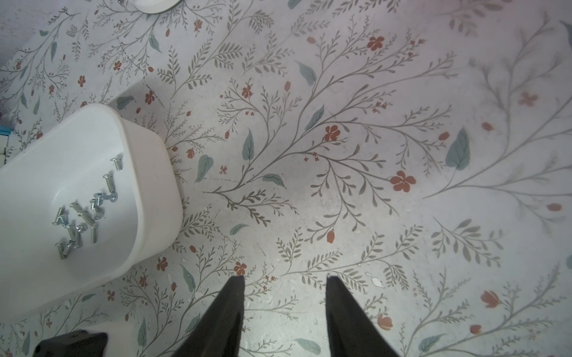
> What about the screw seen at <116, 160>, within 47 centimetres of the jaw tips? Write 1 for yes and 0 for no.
1
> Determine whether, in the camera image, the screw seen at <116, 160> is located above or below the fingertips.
above
